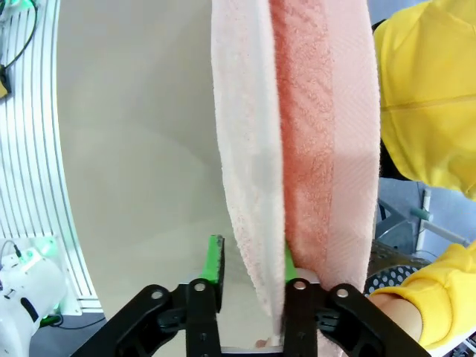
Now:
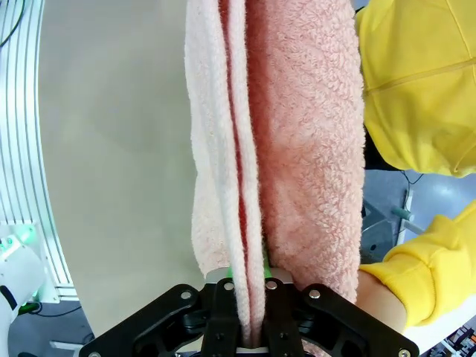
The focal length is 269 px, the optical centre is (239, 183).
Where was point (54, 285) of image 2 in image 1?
[76, 297]
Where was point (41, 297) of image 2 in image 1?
[62, 310]
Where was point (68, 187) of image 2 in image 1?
[91, 197]
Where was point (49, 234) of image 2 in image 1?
[70, 246]
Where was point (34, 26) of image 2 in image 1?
[48, 39]
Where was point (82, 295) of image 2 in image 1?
[105, 306]
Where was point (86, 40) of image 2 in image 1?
[104, 50]
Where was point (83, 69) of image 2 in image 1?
[102, 79]
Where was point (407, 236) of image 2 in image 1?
[427, 236]
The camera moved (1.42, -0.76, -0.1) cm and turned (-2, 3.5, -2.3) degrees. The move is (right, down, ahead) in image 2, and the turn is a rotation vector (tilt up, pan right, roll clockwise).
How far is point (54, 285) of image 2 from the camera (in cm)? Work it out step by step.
Same point in image 1: (76, 297)
Lens distortion: too large to triangulate
Depth by eye ~ 57.2 cm
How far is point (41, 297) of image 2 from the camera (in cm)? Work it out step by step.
Same point in image 1: (62, 310)
Lens distortion: too large to triangulate
Depth by eye ~ 56.2 cm
